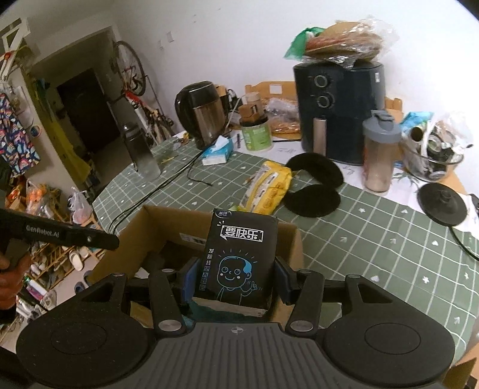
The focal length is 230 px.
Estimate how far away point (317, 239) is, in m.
0.421
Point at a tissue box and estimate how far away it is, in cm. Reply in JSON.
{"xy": [218, 152], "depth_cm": 74.4}
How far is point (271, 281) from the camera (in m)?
0.122
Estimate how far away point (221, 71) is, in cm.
122.2
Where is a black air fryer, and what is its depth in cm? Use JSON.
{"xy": [338, 113], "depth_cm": 48.8}
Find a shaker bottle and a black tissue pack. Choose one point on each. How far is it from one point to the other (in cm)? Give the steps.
Shaker bottle: at (380, 155), depth ≈ 39.5 cm
Black tissue pack: at (239, 257), depth ≈ 12.9 cm
Difference across the image ≈ 33.2 cm
Depth difference = 39.5 − 12.9 = 26.6 cm
Total distance = √(difference across the image² + depth difference²) = √(33.2² + 26.6²) = 42.5 cm
